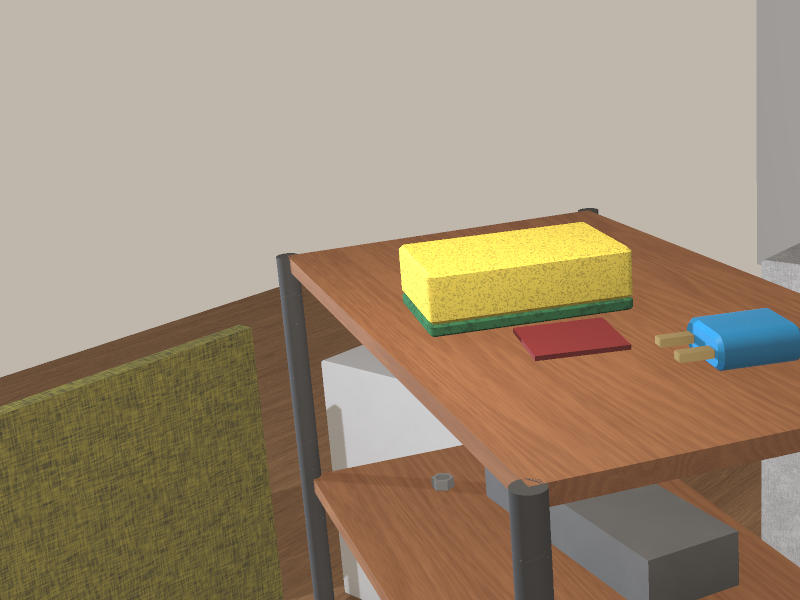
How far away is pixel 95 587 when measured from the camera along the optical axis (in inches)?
46.16

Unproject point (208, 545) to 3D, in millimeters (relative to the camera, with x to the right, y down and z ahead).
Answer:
(-197, 253, 1267)

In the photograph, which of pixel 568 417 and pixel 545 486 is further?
pixel 568 417

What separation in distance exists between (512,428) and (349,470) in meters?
0.369

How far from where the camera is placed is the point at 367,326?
63.2 cm

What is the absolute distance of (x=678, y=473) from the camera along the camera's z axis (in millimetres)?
451

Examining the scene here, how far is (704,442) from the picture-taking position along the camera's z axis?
458 millimetres

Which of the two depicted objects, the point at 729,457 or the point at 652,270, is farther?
the point at 652,270

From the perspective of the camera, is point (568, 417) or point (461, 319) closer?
point (568, 417)

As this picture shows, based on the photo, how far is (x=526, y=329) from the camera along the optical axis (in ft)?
1.962

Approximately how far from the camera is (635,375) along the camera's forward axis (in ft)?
1.745

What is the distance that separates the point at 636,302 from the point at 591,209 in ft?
0.750

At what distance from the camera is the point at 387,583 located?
2.254 ft

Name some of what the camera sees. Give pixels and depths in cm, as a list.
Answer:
- nut [442, 481]: 79.5 cm
- sponge [515, 278]: 60.6 cm

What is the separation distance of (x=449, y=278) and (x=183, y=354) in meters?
0.659

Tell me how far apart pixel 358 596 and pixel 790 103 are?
3534mm

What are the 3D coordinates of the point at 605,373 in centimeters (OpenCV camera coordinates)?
(9.0, 3.2, 53.7)

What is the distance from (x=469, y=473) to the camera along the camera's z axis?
82.0cm
